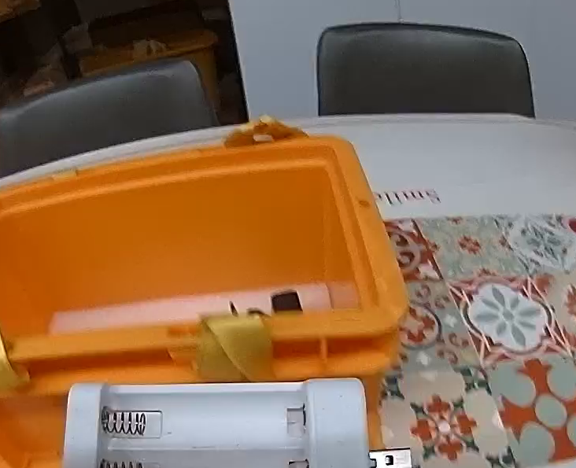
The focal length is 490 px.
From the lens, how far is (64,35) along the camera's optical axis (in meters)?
1.102

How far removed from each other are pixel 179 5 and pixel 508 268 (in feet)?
4.689

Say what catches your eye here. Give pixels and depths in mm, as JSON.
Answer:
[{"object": "printed runner", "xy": [562, 333], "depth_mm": 379}]

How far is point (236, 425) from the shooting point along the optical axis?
0.361 feet

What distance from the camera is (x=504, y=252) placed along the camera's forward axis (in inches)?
18.56

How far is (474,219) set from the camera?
1.697ft

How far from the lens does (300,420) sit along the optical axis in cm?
11.2

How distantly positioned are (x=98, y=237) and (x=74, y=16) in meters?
1.483

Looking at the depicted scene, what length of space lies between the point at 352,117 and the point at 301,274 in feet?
1.399

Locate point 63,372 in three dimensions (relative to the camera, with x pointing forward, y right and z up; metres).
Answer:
(0.221, -0.114, -0.067)

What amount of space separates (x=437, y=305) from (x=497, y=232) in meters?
0.148

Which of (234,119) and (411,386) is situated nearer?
(411,386)

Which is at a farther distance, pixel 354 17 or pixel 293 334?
pixel 354 17

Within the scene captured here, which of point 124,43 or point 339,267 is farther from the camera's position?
point 124,43

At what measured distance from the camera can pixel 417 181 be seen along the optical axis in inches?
23.07

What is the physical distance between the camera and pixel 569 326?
385 mm

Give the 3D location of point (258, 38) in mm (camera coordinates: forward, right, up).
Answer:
(1093, -53, 472)

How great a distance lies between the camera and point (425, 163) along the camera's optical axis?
624 mm
